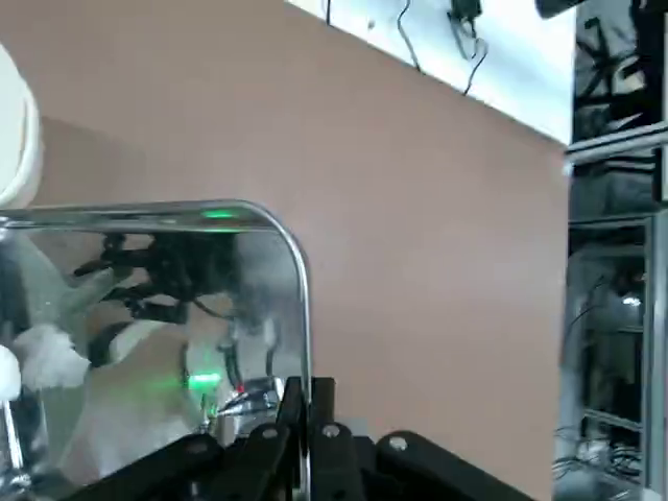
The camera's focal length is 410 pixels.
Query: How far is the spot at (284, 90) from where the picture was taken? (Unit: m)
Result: 0.586 m.
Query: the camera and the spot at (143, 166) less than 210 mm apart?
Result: No.
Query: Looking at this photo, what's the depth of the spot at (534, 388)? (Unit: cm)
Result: 88.5 cm.
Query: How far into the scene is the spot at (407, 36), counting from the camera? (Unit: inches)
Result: 28.3 in.
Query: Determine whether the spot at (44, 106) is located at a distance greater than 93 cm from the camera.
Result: No.
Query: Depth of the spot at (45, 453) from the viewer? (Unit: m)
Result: 0.217 m.
